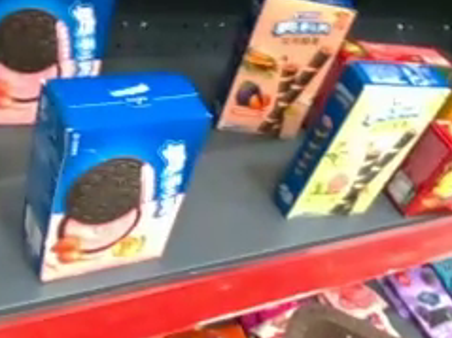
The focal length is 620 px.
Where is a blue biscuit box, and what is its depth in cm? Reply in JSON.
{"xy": [125, 121], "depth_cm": 36.4}
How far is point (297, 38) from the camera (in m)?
0.568
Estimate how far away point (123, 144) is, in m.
0.372
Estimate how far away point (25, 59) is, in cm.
52.3
